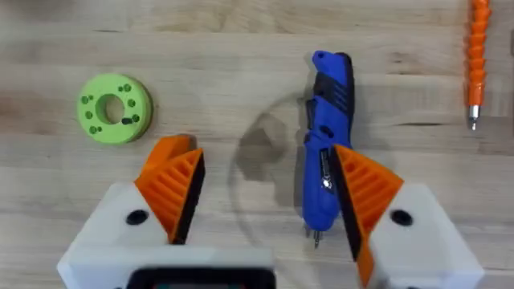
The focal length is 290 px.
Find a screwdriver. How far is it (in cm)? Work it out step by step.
Pixel: (327, 136)
Endpoints: (319, 239), (334, 53)
Size in the image = √((334 − 319)² + (239 − 53)²) = 187 px
Physical size ≈ 22.1 cm
Distance = focal length × physical size / size in the image = 290 × 22.1 / 187 = 34.3 cm
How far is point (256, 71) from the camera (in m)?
0.367
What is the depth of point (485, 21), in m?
0.331
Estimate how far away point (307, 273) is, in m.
0.379
